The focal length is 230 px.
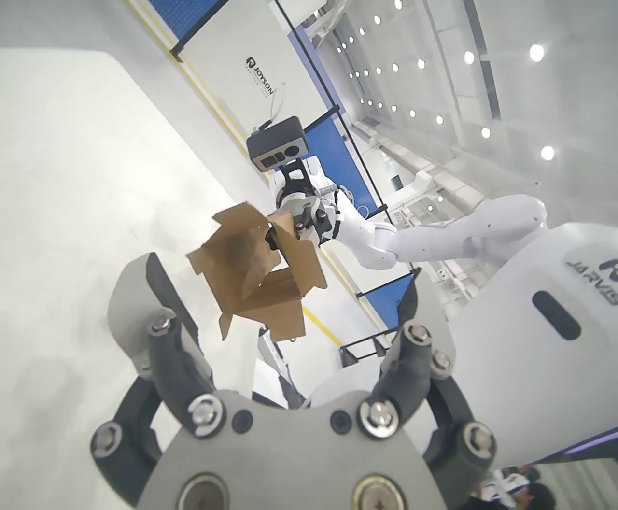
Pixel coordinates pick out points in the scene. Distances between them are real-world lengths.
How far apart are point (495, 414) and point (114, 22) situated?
299.9 centimetres

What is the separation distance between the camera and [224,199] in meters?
0.624

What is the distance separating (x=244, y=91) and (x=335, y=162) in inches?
52.85

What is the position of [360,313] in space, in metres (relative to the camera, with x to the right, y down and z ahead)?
(1.149, 0.950, 4.077)

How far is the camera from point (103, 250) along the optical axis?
0.286m

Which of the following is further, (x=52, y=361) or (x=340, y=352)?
(x=340, y=352)

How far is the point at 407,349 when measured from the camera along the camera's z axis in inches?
2.99

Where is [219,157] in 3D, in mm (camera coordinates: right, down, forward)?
(-721, -970, 2184)

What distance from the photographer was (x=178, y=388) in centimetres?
6.3

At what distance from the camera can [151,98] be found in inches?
64.15

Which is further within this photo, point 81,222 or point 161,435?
point 81,222

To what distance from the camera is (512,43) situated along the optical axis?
2881 millimetres

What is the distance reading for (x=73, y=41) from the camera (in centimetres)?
115.9

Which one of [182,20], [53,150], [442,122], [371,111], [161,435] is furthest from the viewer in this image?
[371,111]

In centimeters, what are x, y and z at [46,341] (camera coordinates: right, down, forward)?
(-23.3, 7.7, 19.8)

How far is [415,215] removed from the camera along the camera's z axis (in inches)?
218.86

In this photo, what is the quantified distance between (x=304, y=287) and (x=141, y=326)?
144 mm

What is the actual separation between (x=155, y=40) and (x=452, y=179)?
18.885 feet

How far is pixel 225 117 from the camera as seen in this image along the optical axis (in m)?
2.723

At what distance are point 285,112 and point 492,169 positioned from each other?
14.323ft

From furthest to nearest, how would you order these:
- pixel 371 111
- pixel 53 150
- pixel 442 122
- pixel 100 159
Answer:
1. pixel 371 111
2. pixel 442 122
3. pixel 100 159
4. pixel 53 150

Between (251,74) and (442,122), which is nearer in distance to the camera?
(251,74)

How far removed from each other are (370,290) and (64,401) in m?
4.536
